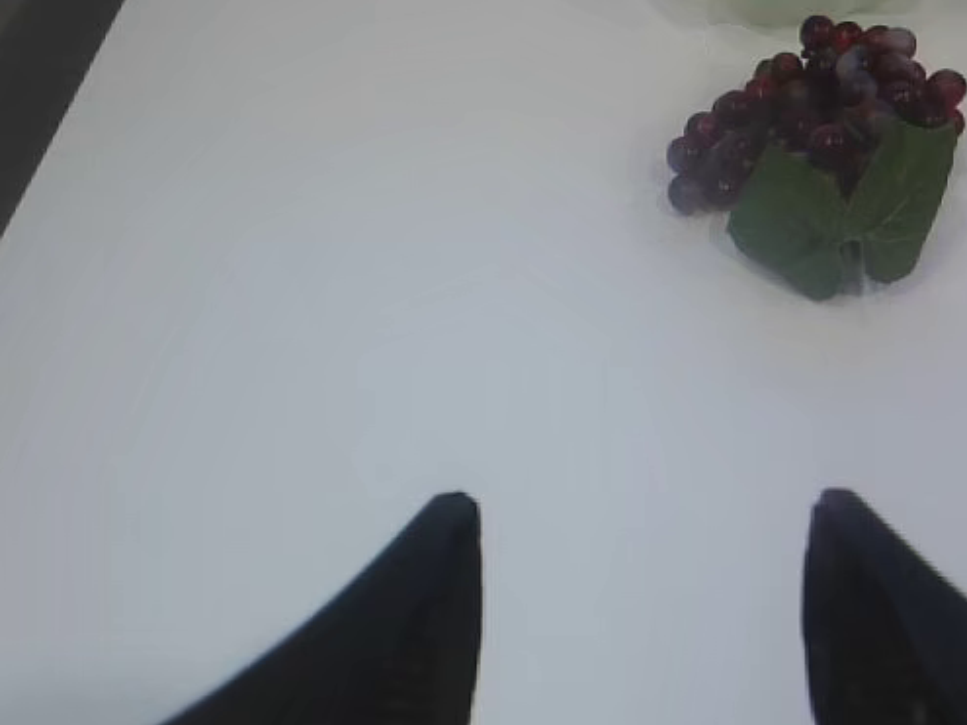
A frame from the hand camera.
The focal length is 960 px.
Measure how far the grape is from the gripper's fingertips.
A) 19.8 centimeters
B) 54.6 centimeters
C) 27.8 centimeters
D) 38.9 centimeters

D

